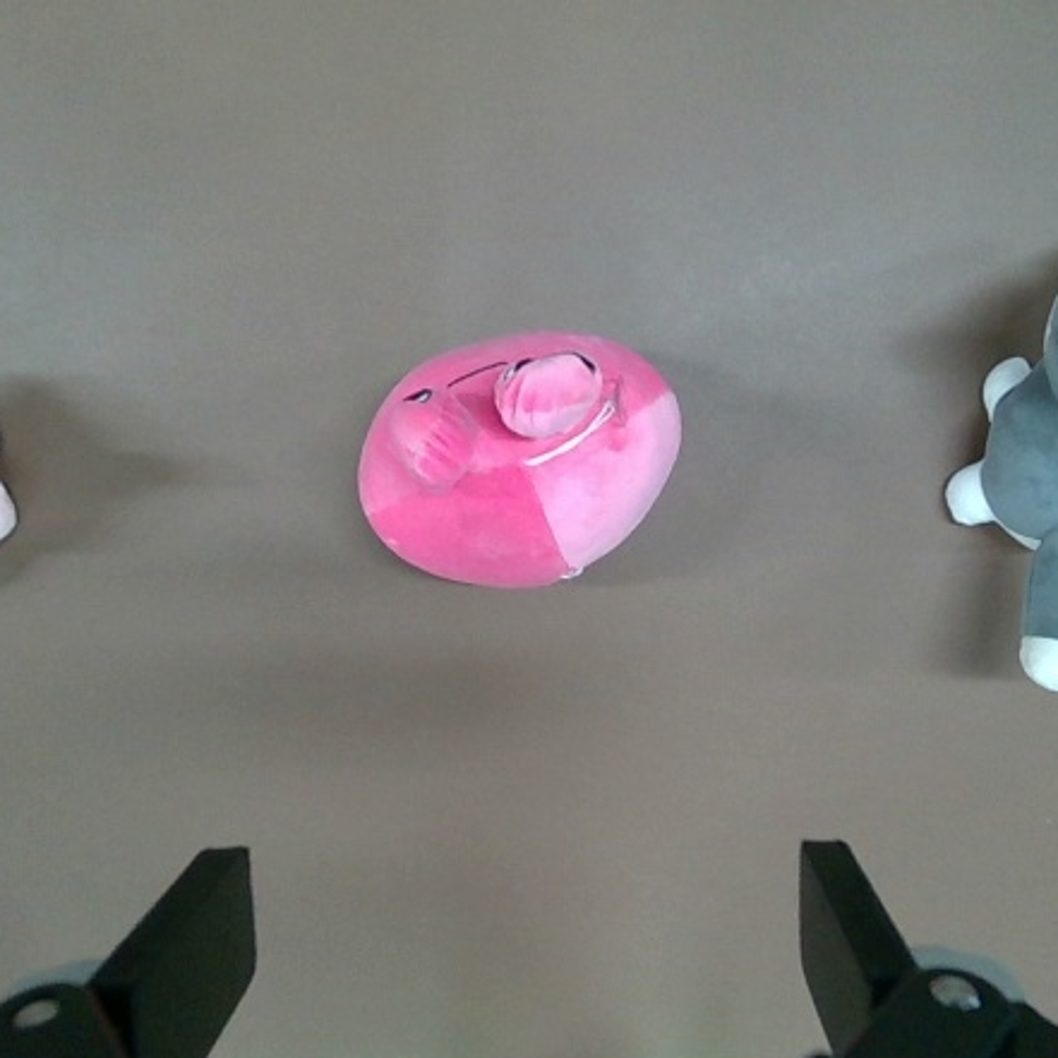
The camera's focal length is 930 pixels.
1. What's the camera depth reading for the toy at column 521, row 452 in mm?
466
2. Could you tell me the width of the toy at column 521, row 452 in mm?
178
